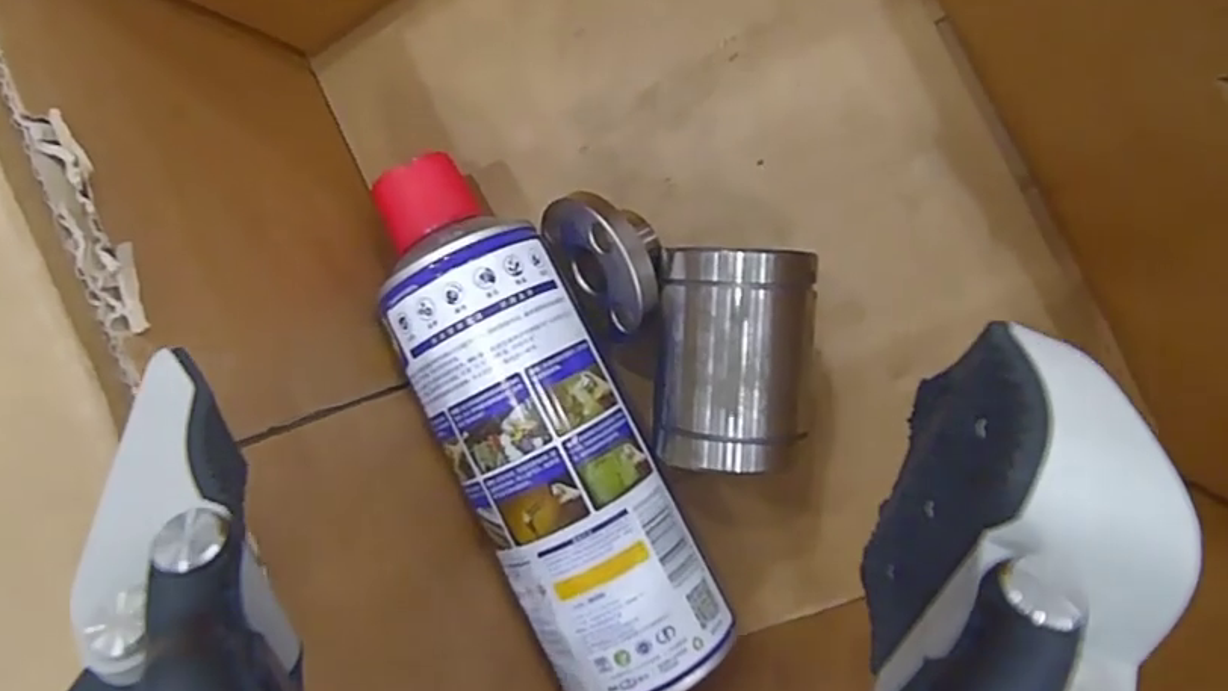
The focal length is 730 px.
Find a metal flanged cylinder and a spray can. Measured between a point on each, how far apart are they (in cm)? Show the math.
Metal flanged cylinder: at (726, 371), depth ≈ 22.5 cm
Spray can: at (543, 439), depth ≈ 22.5 cm
Offset across the image ≈ 6.1 cm
Depth offset = 22.5 − 22.5 = 0.0 cm
Distance = √(offset across the image² + depth offset²) = √(6.1² + 0.0²) = 6.1 cm
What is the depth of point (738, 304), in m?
0.223
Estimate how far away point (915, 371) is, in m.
0.255
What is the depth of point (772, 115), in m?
0.260
